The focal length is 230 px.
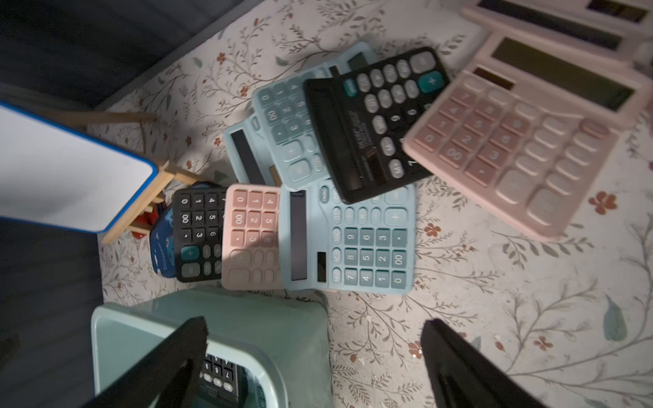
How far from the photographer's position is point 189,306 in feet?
0.925

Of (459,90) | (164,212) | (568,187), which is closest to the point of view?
(568,187)

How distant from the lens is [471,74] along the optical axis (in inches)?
8.17

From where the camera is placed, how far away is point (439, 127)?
0.188 metres

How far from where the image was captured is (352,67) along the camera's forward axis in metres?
0.263

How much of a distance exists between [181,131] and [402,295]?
44.3 centimetres

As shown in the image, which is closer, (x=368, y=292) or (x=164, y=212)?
(x=368, y=292)

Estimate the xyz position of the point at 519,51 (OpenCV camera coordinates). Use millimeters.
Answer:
(180, -123, 203)

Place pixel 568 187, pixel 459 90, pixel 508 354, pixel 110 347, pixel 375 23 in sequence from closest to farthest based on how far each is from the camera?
pixel 568 187 → pixel 459 90 → pixel 508 354 → pixel 375 23 → pixel 110 347

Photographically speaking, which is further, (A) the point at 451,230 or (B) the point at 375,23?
(B) the point at 375,23

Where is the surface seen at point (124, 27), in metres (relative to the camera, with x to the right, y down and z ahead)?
(-0.323, -0.272, 0.385)

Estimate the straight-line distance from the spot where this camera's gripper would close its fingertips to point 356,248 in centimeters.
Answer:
16.8

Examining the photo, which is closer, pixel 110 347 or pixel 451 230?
pixel 451 230

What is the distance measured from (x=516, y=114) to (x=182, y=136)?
47.6cm

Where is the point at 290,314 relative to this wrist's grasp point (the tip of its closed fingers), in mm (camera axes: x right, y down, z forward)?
(-30, 72, 167)

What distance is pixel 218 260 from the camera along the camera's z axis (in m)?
0.315

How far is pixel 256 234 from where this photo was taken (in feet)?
0.883

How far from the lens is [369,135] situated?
0.725ft

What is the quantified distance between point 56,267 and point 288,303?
605 mm

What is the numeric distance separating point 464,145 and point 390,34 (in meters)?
0.166

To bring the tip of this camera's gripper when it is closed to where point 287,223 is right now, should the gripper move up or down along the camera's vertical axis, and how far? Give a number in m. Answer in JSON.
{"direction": "up", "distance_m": 0.026}

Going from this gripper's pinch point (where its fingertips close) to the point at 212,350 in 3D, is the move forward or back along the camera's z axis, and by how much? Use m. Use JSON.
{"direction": "forward", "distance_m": 0.094}

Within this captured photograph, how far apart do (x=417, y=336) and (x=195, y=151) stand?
0.426 meters

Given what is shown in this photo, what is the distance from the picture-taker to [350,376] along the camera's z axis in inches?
11.58

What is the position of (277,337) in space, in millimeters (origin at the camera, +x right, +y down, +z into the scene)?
(-36, 118, 210)

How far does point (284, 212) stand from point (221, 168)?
18.9 centimetres

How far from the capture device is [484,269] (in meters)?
0.231
